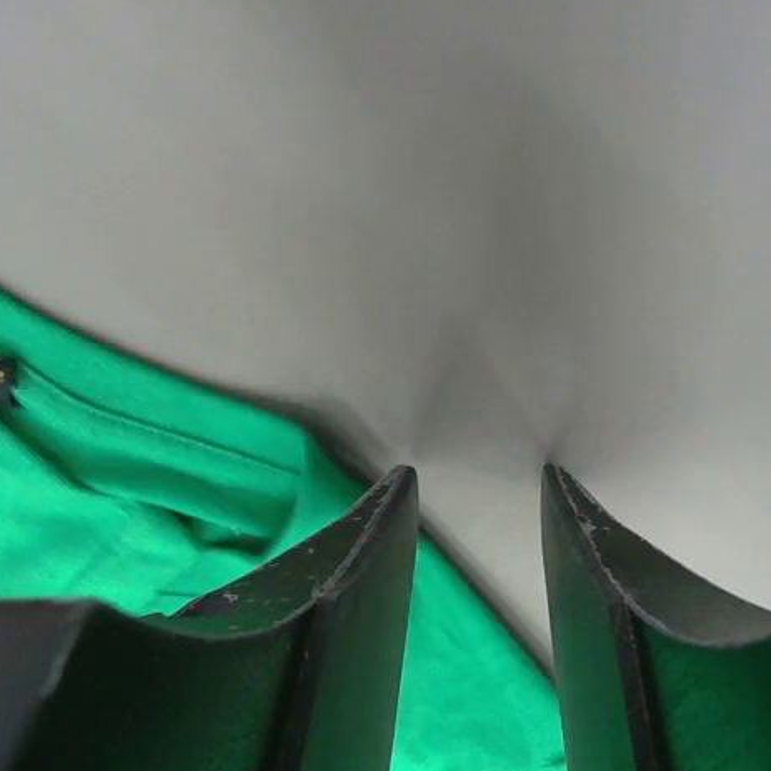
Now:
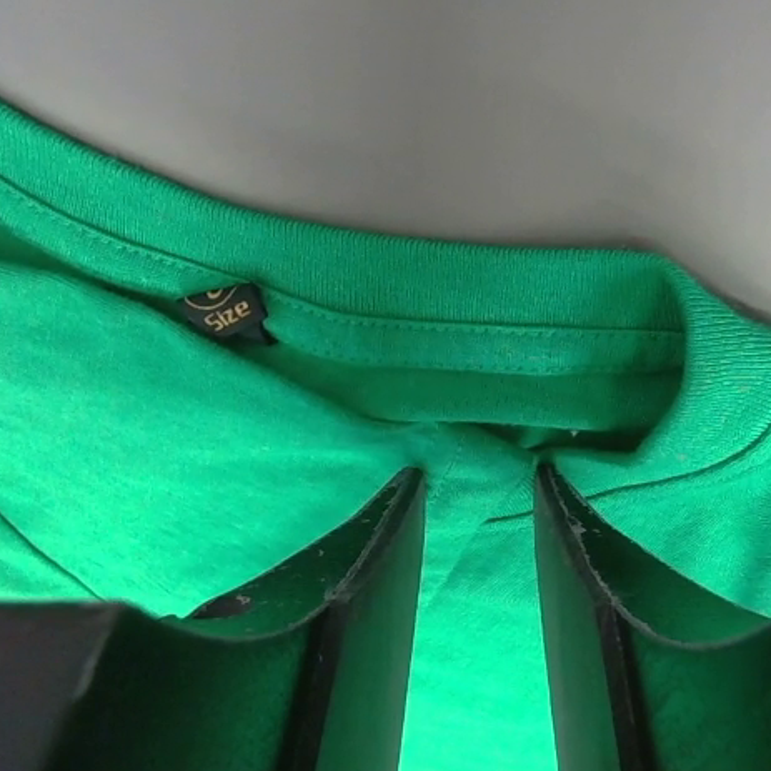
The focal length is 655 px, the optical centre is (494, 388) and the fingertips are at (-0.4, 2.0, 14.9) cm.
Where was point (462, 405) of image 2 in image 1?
[158, 492]
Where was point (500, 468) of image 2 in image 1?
[178, 549]
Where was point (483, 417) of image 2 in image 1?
[173, 506]
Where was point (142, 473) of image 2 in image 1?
out of view
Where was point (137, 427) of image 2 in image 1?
out of view
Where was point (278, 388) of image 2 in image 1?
[9, 444]
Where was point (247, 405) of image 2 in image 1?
out of view
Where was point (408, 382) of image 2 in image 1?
[120, 465]
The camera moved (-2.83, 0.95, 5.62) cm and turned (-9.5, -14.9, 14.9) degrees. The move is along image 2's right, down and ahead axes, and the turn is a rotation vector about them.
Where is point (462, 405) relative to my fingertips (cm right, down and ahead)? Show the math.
Match in image 1: (158, 492)
Lens distortion: small
With the camera's turn undone = (158, 492) rotated by (9.5, 14.9, -14.9) degrees = (374, 432)
Disparity in x = 374 - 462 = -88 px
Pixels from centre = 374 - 494 = -120 px
Depth = (focal length * move right - pixels from centre * move ahead) / disparity = (655 * (-2.83) - (-120) * 5.62) / (-88) = (-1853.65 - (-674.4)) / (-88) = -1179.25 / (-88) = 13.4 cm
Right of the camera = (x - centre x) * depth / focal length = (462 - 494) * 13.4 / 655 = -0.7 cm
Down from the camera = (y - centre y) * depth / focal length = (405 - 388) * 13.4 / 655 = 0.3 cm
From the fingertips = (right, down, depth) - fingertips = (-0.7, 0.3, 13.4) - (-0.4, 2.0, 14.9) = (-0.3, -1.7, -1.5) cm
Between the fingers? no
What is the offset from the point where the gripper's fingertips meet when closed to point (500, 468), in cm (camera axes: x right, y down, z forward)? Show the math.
Match in image 1: (178, 549)
Lens distortion: small
With the camera's turn undone = (178, 549) rotated by (9.5, 14.9, -14.9) degrees = (405, 477)
Disparity in x = 405 - 500 = -95 px
Pixels from centre = 405 - 494 = -89 px
Depth = (focal length * move right - pixels from centre * move ahead) / disparity = (655 * (-2.83) - (-89) * 5.62) / (-95) = (-1853.65 - (-500.18)) / (-95) = -1353.47 / (-95) = 14.2 cm
Right of the camera = (x - centre x) * depth / focal length = (500 - 494) * 14.2 / 655 = 0.1 cm
Down from the camera = (y - centre y) * depth / focal length = (468 - 388) * 14.2 / 655 = 1.7 cm
From the fingertips = (right, down, depth) - fingertips = (0.1, 1.7, 14.2) - (-0.4, 2.0, 14.9) = (0.5, -0.3, -0.7) cm
Between the fingers? yes
